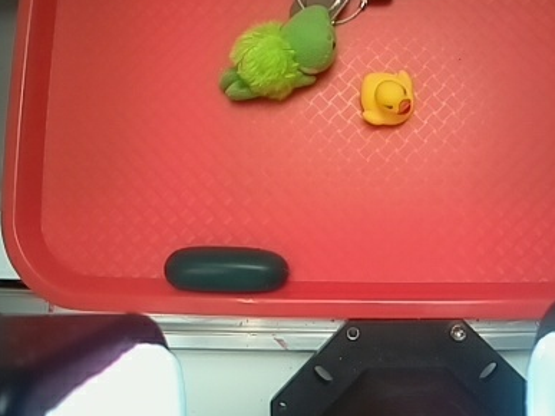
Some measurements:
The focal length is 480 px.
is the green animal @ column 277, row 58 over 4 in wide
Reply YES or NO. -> NO.
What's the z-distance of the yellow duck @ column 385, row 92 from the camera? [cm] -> 27.1
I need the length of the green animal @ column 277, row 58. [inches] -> 2.8
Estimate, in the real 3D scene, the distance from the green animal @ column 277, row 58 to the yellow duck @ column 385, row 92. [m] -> 0.064
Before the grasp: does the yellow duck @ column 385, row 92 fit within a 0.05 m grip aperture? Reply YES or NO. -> YES.
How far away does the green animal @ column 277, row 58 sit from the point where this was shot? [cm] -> 26.5
